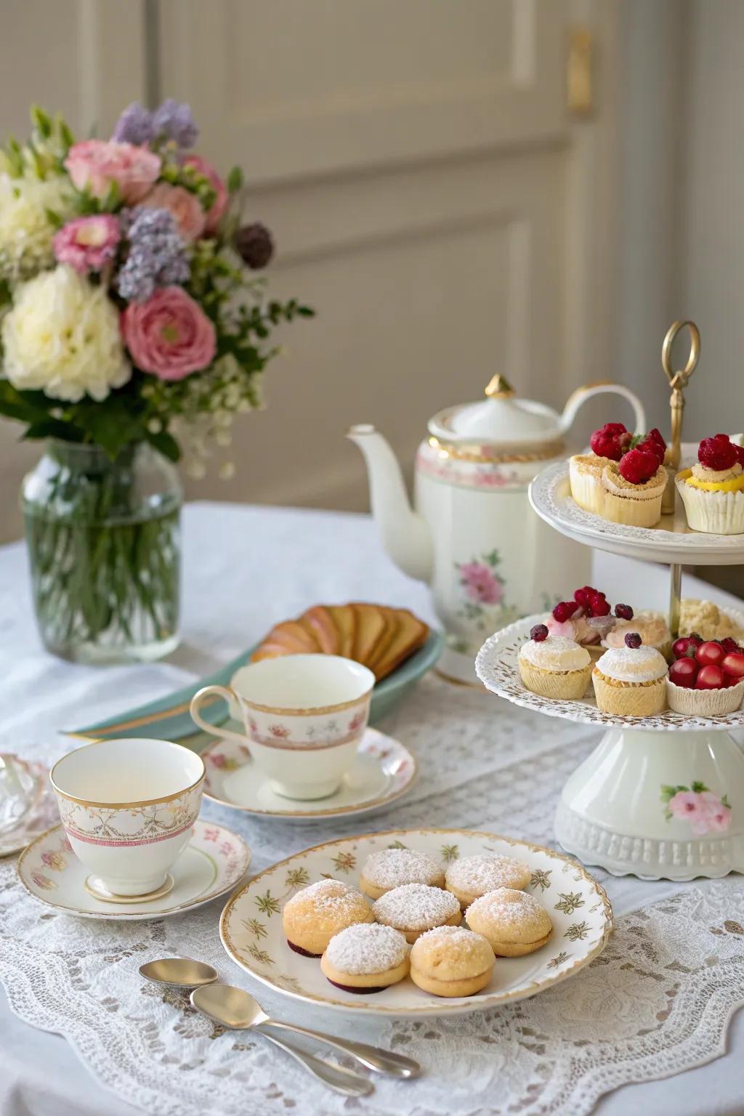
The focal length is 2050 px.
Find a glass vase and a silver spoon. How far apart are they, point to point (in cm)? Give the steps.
Glass vase: pixel (104, 553), depth ≈ 160.9 cm
Silver spoon: pixel (256, 1018), depth ≈ 114.0 cm
Offset across the image ≈ 29.9 cm
Depth offset = 160.9 - 114.0 = 46.9 cm
Distance = √(offset across the image² + depth offset²) = √(29.9² + 46.9²) = 55.6 cm
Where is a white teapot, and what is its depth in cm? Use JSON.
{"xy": [479, 512], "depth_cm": 155.8}
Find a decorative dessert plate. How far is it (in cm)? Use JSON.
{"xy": [404, 997], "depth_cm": 114.2}
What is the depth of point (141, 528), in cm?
161.8
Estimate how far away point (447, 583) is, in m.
1.592
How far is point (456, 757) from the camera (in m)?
1.467
